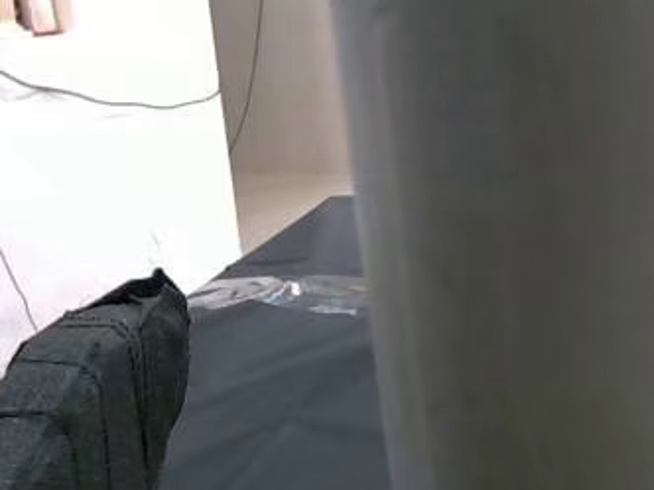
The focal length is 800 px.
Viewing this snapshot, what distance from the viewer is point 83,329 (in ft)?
0.28

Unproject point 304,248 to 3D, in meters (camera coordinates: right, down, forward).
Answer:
(-0.015, 0.003, 0.597)

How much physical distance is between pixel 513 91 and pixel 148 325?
2.35 inches

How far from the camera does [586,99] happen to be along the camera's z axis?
0.139 feet

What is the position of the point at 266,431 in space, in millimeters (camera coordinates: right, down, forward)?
(-26, 83, 359)

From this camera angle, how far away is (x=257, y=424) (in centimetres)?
36.5

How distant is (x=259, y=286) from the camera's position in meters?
0.53

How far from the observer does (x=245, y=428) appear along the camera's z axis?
1.196 feet

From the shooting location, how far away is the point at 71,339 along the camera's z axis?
0.277 ft

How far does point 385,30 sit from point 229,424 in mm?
337

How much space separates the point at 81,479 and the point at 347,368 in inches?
13.28

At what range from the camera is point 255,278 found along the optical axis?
544 millimetres

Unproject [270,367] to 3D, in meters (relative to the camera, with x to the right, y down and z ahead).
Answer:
(-0.028, 0.063, 0.418)

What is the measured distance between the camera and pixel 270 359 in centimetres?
42.5

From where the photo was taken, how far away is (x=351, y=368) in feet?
1.33
